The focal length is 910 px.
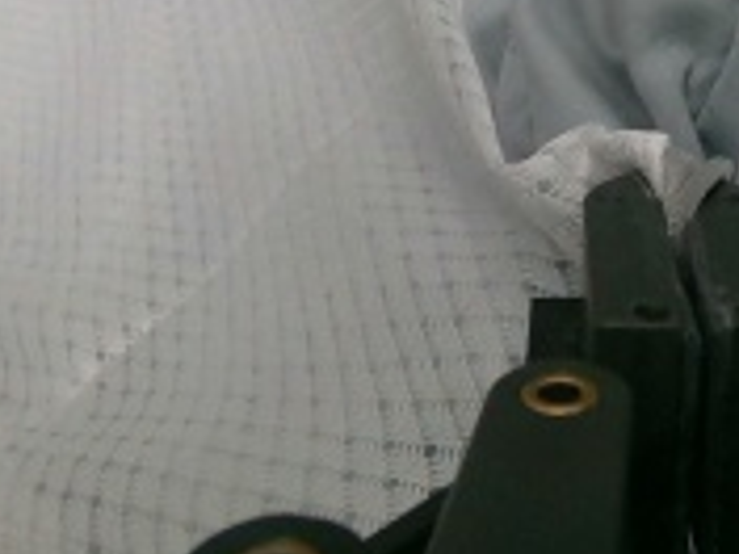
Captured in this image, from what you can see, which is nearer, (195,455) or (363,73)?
(195,455)

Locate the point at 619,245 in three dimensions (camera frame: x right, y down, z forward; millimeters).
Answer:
(25, -3, 88)

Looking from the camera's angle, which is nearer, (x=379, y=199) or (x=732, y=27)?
(x=732, y=27)

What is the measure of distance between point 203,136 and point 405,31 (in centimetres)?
5.9

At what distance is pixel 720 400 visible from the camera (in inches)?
2.86

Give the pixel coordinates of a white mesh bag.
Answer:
(144, 157)

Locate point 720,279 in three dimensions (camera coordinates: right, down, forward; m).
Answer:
(0.031, 0.000, 0.077)

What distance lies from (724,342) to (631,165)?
36mm

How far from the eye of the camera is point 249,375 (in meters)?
0.20

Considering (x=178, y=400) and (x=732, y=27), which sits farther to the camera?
(x=178, y=400)

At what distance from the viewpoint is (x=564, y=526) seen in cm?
5.6

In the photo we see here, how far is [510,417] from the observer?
0.223ft

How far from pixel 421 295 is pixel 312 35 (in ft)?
0.32

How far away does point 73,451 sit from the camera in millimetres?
195

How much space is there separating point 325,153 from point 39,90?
8.0cm

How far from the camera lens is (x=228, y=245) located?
0.22 m

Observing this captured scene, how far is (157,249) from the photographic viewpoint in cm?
22.2

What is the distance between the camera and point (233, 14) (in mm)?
266
